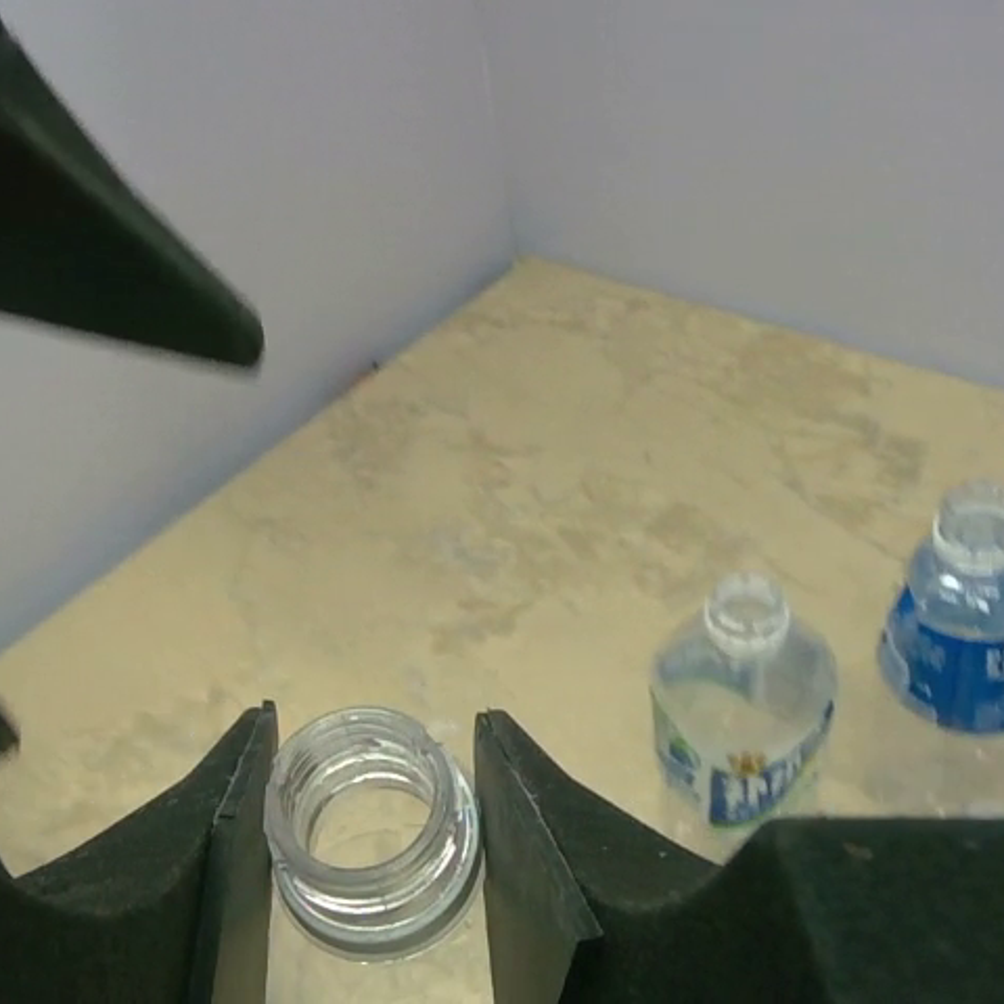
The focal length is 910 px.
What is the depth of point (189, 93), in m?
0.664
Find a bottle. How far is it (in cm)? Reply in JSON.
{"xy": [745, 668], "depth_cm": 34.6}
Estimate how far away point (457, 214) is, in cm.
87.9
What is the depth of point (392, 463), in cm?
75.6
